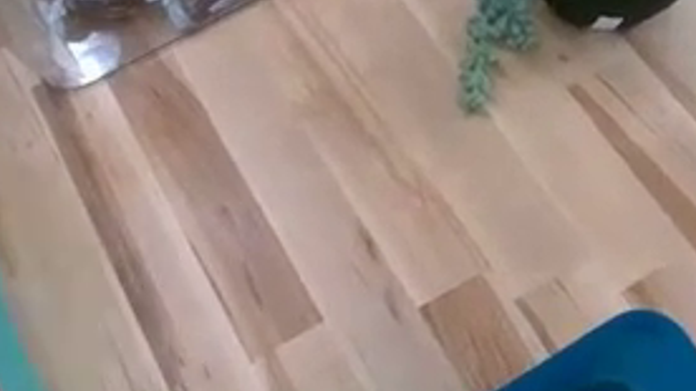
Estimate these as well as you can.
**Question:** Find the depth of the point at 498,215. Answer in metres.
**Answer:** 0.437 m.

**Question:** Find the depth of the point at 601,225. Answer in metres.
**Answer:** 0.427 m.

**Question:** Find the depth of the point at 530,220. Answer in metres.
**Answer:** 0.433 m.

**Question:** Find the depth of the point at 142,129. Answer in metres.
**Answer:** 0.491 m.

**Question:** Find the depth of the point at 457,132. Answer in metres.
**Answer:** 0.462 m.

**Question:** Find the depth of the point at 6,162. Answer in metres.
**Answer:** 0.493 m.

